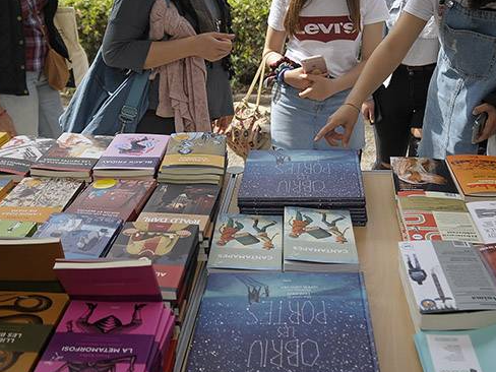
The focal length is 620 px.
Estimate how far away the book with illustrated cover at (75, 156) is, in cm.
194.4
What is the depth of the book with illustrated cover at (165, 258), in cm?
147.1
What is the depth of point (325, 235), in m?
1.58
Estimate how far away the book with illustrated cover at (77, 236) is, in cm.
152.1
